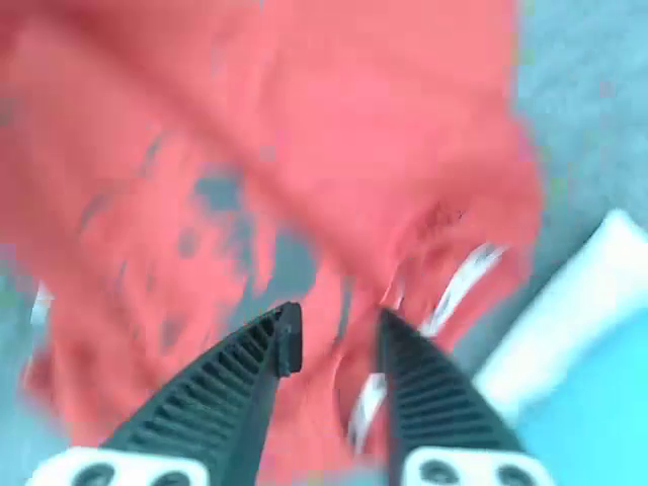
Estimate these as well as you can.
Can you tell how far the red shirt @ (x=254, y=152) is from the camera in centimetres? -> approx. 23.7cm
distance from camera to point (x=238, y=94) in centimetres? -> approx. 23.2cm
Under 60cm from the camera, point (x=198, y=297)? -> yes
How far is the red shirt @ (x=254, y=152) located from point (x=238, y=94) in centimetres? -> approx. 2.9cm
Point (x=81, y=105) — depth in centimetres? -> approx. 23.3cm
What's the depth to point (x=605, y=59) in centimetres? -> approx. 23.8cm
